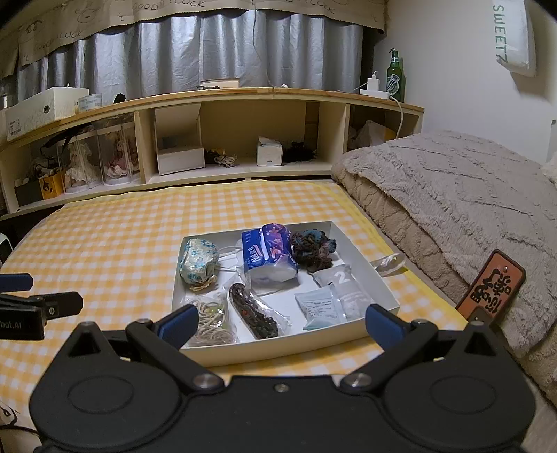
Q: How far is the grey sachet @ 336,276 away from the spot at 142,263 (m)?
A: Estimated: 0.394 m.
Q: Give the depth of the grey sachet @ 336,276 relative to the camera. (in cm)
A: 44.0 cm or so.
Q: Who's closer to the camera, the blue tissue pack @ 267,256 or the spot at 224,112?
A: The blue tissue pack @ 267,256 is closer to the camera.
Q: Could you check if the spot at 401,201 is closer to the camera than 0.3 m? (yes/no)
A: no
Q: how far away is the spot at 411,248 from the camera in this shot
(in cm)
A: 53.8 cm, roughly.
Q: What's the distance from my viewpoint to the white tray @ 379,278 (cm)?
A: The depth is 40.0 cm.
